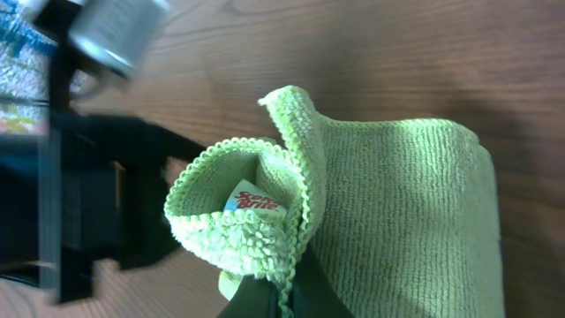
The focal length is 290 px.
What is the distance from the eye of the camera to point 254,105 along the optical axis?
0.285 m

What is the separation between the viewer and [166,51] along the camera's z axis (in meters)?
0.474

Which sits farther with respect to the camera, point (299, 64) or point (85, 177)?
point (299, 64)

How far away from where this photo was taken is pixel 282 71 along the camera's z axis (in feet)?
0.922

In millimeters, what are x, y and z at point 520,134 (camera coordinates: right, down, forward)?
(128, -12, 151)

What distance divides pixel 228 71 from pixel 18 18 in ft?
2.565

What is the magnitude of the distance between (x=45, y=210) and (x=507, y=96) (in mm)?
226

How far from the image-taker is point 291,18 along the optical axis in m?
0.307

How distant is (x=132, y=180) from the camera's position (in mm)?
120

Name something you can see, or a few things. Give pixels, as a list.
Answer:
- small printed label [256, 203]

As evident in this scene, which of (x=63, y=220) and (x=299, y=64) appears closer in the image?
(x=63, y=220)

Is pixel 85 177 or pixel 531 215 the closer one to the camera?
pixel 85 177

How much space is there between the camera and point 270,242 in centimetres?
7.2

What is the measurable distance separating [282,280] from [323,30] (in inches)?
10.03

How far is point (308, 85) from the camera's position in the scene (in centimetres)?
25.4

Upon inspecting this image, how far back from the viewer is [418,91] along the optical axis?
19.3 cm

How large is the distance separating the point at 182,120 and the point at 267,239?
1.032 feet

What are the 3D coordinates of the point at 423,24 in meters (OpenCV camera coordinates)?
(0.106, -0.099, 0.210)
